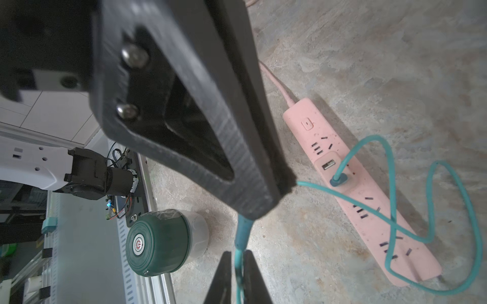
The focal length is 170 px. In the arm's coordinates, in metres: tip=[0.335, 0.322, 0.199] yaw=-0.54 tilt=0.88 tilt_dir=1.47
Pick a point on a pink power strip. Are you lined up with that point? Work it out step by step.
Pink power strip: pixel (415, 263)
Spot straight below the gripper: (293, 234)
Error right in the image ≈ 0.121 m
Error up in the image ≈ -0.016 m
Image right, in the arm's axes = (cos(yaw), sin(yaw)) = (cos(-0.54), sin(-0.54)) = (0.858, -0.514)
Image up, in the arm's axes = (-sin(yaw), cos(yaw)) = (0.514, 0.858)
Move = error right * image right + error up * image up = 0.121 * (0.858, -0.514) + (-0.016) * (0.514, 0.858) = (0.096, -0.076) m
Goal = tip + move = (0.335, 0.322) + (0.096, -0.076) = (0.431, 0.246) m
Distance to move = sqrt(0.096^2 + (-0.076)^2) = 0.122 m
Lined up (within 0.02 m)? 0.122 >= 0.02, so no
